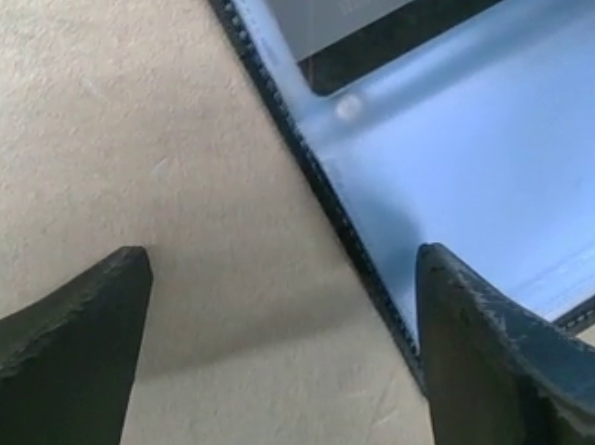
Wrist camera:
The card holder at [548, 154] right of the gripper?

yep

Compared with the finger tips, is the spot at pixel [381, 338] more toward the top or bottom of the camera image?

bottom

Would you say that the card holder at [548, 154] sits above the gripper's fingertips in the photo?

yep

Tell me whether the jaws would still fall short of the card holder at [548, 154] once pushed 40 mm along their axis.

nope

